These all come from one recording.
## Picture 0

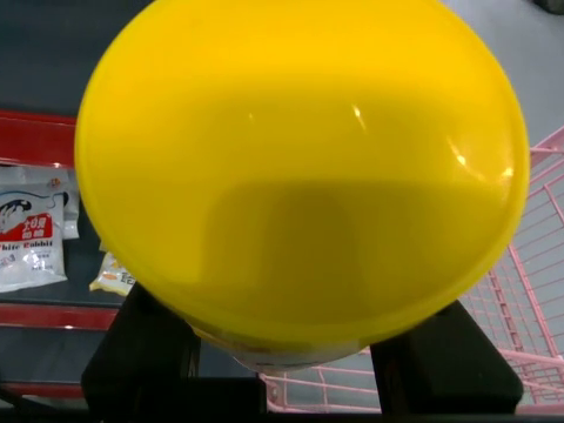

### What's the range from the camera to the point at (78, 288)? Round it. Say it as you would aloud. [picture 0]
Sixty centimetres

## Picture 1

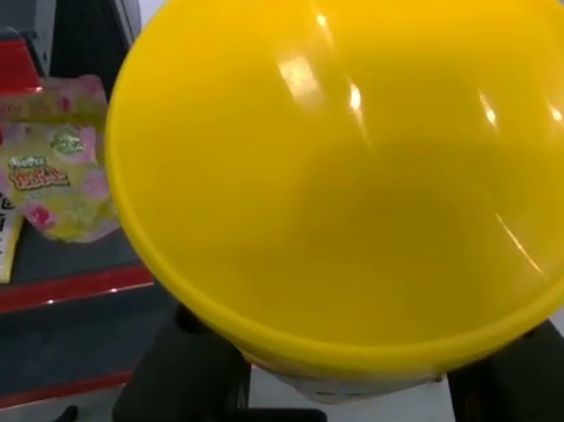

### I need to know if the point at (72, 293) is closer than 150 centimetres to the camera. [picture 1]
Yes

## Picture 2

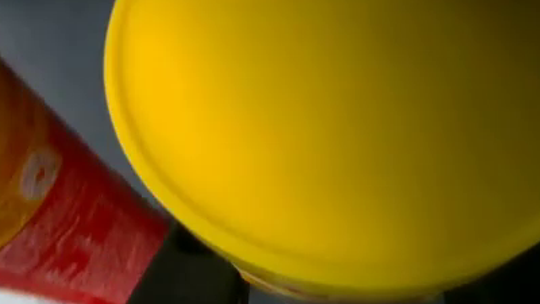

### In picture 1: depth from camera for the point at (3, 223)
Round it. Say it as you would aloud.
Seventy-one centimetres

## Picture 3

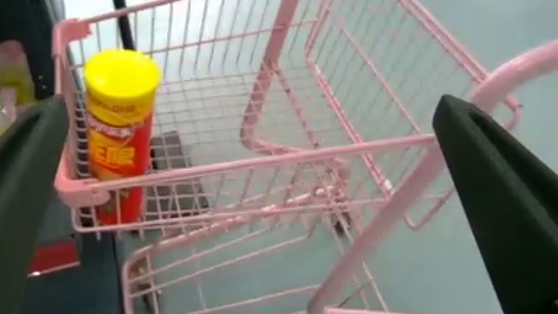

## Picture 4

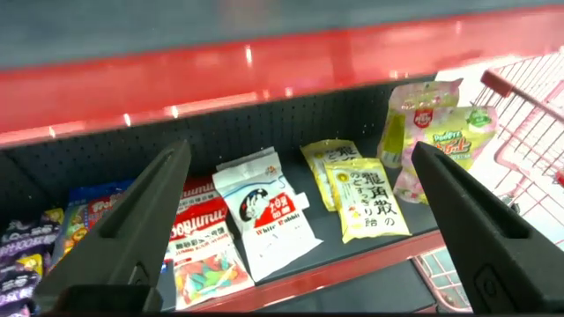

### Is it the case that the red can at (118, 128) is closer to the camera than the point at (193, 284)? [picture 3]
Yes

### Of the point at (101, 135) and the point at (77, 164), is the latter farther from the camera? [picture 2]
No

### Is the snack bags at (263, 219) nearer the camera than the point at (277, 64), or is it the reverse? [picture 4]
The point at (277, 64)

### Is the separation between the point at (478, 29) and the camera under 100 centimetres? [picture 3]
No

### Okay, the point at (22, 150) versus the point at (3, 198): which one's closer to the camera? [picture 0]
The point at (22, 150)

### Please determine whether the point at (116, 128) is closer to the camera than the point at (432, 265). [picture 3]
Yes

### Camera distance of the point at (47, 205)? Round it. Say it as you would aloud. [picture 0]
Sixty-two centimetres

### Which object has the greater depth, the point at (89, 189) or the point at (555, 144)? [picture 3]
The point at (555, 144)

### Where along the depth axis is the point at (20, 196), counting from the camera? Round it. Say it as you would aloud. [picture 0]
Sixty-one centimetres

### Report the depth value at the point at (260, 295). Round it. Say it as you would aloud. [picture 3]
One hundred fourteen centimetres

